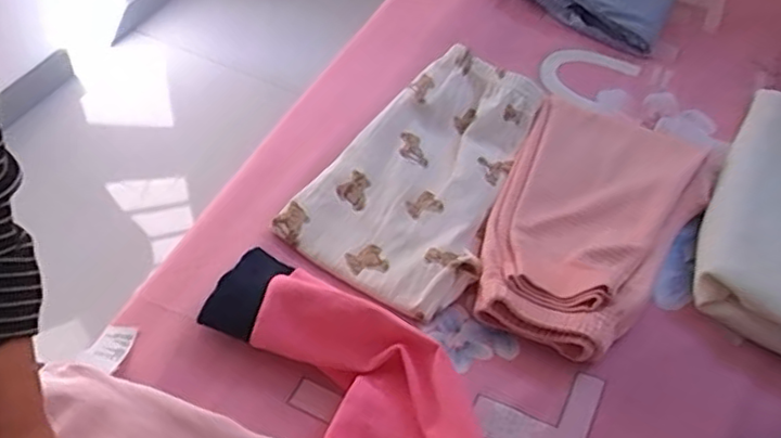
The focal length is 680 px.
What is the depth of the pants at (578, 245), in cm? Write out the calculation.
Edges: (639, 126), (535, 342)
Physical size ≈ 19.6 cm
Apparent size = sqrt((639 - 535)^2 + (342 - 126)^2) = 240 px
Distance = focal length * physical size / apparent size = 680 * 19.6 / 240 = 55.5 cm
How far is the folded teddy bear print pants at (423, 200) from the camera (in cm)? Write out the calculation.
Edges: (341, 280), (536, 85)
Physical size ≈ 23.7 cm
Apparent size = sqrt((536 - 341)^2 + (280 - 85)^2) = 276 px
Distance = focal length * physical size / apparent size = 680 * 23.7 / 276 = 58.4 cm
